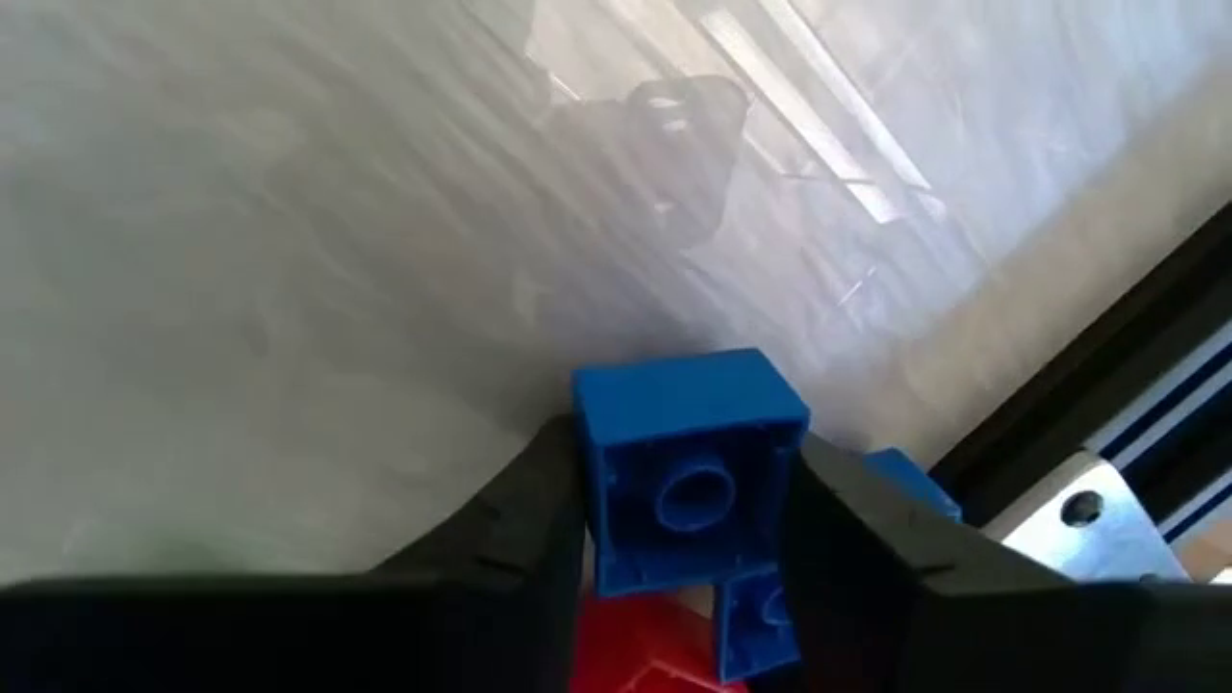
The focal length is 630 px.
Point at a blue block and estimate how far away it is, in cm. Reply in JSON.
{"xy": [695, 420], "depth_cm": 9.1}
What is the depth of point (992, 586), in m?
0.055
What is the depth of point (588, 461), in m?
0.090
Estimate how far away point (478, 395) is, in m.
0.101
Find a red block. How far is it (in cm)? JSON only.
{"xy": [643, 638], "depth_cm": 11.6}
